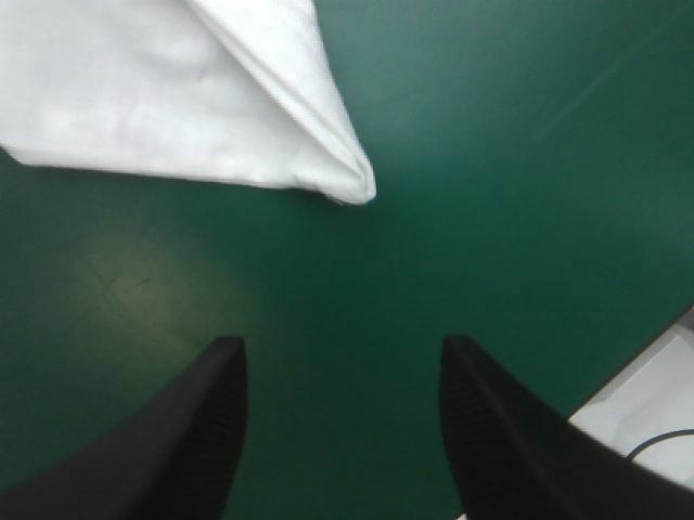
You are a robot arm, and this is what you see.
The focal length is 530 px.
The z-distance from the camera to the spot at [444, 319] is 201mm.
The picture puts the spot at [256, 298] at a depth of 191mm.
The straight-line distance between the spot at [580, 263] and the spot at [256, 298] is 121mm.
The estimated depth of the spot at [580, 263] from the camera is 201mm.
